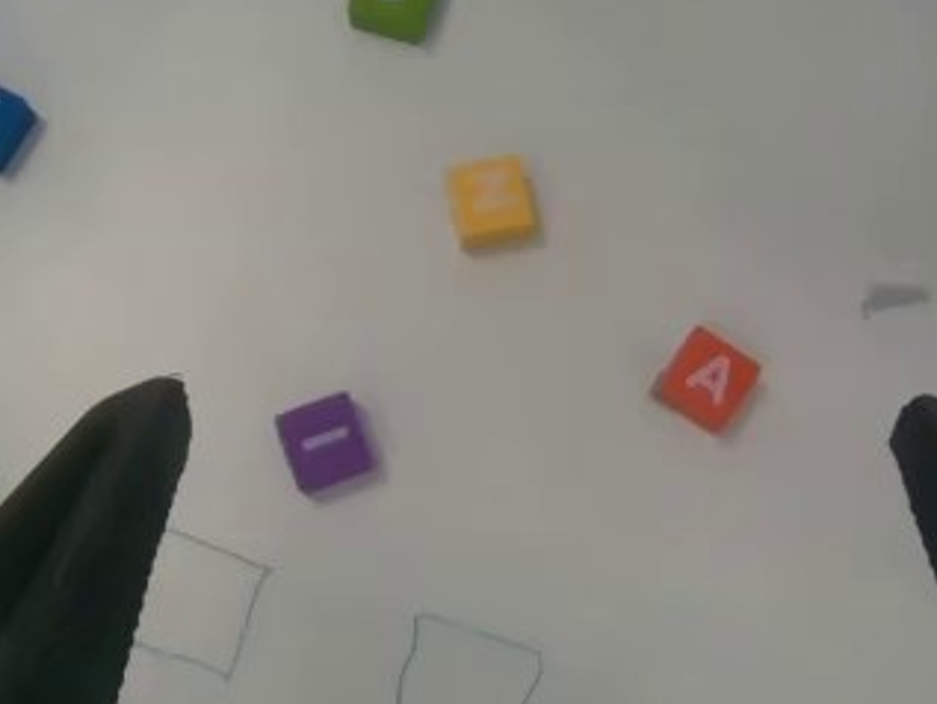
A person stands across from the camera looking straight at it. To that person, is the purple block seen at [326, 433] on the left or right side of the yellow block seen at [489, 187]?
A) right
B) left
A
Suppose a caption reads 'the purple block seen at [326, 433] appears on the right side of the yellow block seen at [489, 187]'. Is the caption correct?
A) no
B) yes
A
